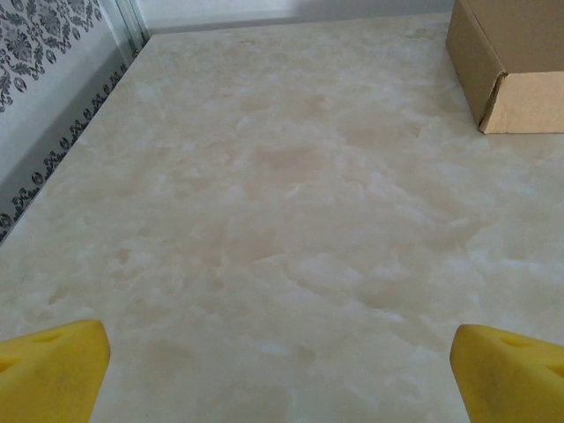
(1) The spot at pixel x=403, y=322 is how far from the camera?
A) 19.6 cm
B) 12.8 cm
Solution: A
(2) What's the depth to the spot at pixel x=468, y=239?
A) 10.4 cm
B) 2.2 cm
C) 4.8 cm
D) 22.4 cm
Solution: D
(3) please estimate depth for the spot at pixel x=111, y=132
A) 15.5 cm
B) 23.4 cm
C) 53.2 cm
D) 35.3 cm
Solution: D
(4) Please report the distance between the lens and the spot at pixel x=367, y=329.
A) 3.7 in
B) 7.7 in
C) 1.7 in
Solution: B
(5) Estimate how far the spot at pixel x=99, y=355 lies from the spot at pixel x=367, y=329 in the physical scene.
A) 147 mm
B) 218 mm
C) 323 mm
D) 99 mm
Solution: A
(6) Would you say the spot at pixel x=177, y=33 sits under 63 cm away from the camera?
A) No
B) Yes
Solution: B
